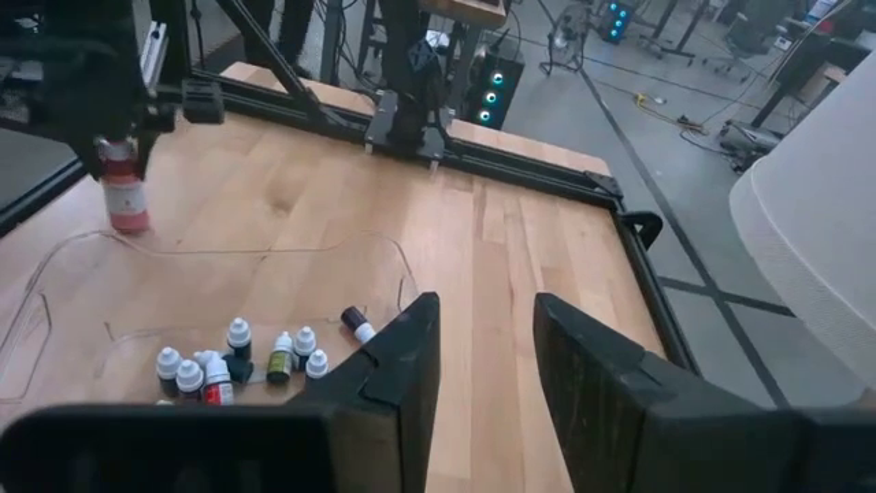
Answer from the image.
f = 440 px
Query: To close up the packing gap between the gripper and the white cap at 169,358, which direction should the white cap at 169,358 be pushed, as seen from the camera, left or right?
A) left B) right
Result: B)
Query: On a centred gripper, which side is a bumper pad against the white cap at 169,358 least needed, left or right?
A) left B) right
Result: B)
